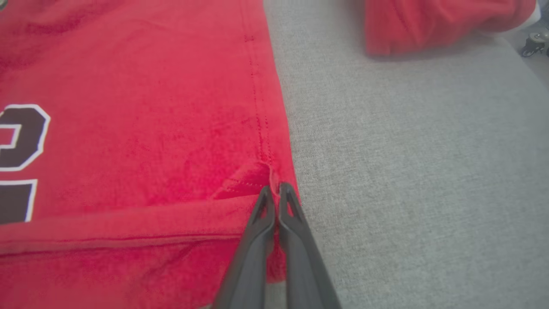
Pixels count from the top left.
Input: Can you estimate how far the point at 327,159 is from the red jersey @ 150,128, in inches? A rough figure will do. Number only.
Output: 4
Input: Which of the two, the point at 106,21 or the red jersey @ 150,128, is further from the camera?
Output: point at 106,21
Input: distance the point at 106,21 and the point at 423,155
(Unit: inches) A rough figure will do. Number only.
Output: 9
